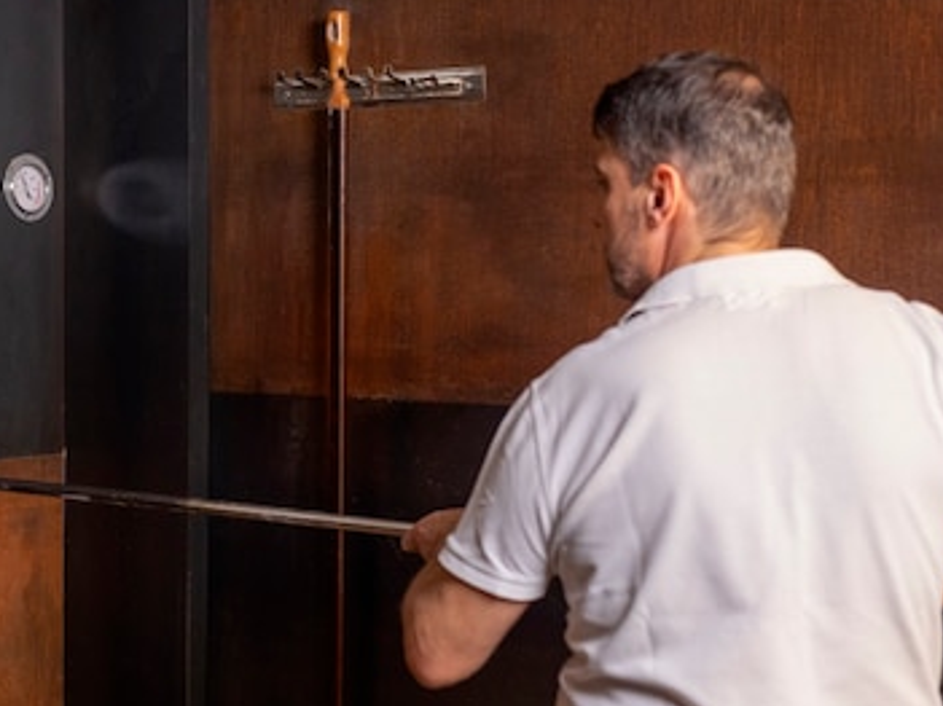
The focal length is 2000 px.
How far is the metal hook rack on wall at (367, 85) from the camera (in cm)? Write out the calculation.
Endpoints: (273, 92), (486, 80)
True span ≈ 38.1 cm
Span in pixels = √((486 - 273)² + (92 - 80)²) = 213 px
Distance = focal length × true span / span in pixels = 2000 × 38.1 / 213 = 357.7 cm
